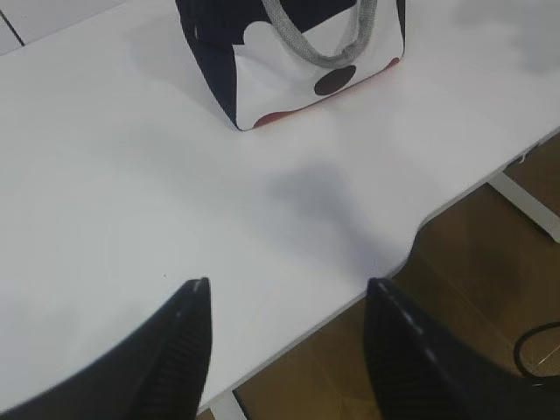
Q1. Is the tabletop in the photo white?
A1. Yes, the tabletop is white.

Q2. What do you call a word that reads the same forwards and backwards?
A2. A word that reads the same both ways is called a palindrome.

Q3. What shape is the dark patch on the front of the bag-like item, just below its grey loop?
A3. The dark patch is oval.

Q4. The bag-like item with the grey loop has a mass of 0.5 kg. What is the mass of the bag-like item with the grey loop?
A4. Its mass is 0.5 kg.

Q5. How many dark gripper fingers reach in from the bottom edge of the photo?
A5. Two dark gripper fingers reach in from the bottom edge.

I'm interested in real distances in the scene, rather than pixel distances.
Q6. how far is it the spot at pixel (459,162) to the spot at pixel (98,228)
Reply in plain English.
A6. The spot at pixel (98,228) lies at a distance from the spot at pixel (459,162) of about 39.1 cm.

Q7. how far is it the spot at pixel (355,28) to the brown floor at (455,290)
Reply in plain English.
A7. The distance from the spot at pixel (355,28) to the brown floor at (455,290) is 87.2 cm.

